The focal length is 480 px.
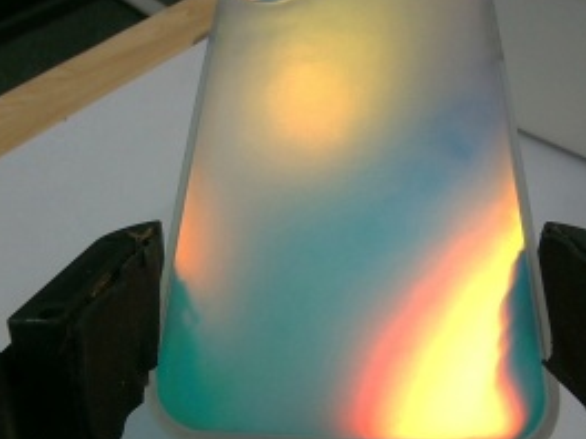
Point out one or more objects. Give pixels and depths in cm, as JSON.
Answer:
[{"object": "glossy orange-and-teal phone case", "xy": [345, 225], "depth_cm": 8.9}]

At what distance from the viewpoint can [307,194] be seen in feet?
0.301

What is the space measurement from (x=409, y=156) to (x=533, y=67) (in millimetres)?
211

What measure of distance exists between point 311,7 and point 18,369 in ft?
0.320

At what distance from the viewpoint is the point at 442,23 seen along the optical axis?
114 millimetres

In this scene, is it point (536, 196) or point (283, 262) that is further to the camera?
point (536, 196)

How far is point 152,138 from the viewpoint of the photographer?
12.46 inches

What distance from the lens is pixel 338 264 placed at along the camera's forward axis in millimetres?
86

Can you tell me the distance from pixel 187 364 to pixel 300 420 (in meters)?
0.022

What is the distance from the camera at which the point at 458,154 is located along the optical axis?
0.313ft

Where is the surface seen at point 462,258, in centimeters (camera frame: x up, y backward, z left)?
(-0.7, -8.6, -3.1)

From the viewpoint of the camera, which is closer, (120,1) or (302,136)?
(302,136)

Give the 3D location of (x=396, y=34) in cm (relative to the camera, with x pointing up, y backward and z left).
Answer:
(4.3, -11.1, -2.4)

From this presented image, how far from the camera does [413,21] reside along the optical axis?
114mm

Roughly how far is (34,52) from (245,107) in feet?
5.779

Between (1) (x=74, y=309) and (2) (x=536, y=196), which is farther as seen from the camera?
(2) (x=536, y=196)

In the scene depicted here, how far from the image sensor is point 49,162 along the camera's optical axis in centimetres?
30.8

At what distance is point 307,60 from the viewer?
0.353 feet
